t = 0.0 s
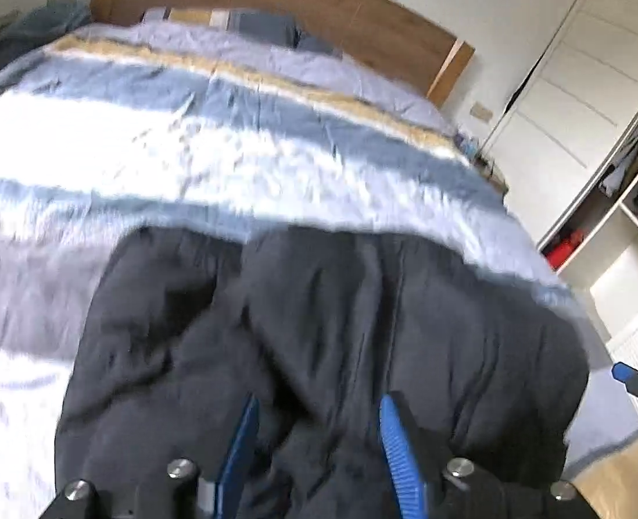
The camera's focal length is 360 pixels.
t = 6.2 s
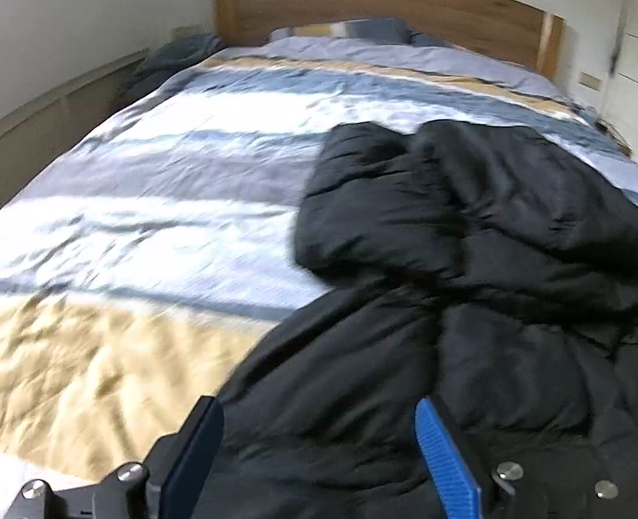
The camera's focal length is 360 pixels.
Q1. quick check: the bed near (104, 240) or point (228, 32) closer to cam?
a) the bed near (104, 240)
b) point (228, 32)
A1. a) the bed near (104, 240)

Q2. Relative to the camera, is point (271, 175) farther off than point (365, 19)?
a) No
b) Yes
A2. a) No

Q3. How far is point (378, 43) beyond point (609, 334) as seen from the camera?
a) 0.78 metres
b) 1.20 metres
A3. b) 1.20 metres

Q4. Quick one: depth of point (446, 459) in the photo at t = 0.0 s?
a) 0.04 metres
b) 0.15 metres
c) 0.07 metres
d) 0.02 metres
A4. c) 0.07 metres

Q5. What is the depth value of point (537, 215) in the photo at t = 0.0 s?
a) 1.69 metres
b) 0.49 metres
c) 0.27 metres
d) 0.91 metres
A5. a) 1.69 metres

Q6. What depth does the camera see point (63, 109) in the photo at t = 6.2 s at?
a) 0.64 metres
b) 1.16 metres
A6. b) 1.16 metres

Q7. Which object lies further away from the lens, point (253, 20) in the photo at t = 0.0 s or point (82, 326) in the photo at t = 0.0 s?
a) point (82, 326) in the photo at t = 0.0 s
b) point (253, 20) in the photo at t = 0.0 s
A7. b) point (253, 20) in the photo at t = 0.0 s

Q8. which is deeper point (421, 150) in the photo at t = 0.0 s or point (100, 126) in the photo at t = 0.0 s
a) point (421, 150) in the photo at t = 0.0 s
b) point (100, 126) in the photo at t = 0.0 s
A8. a) point (421, 150) in the photo at t = 0.0 s

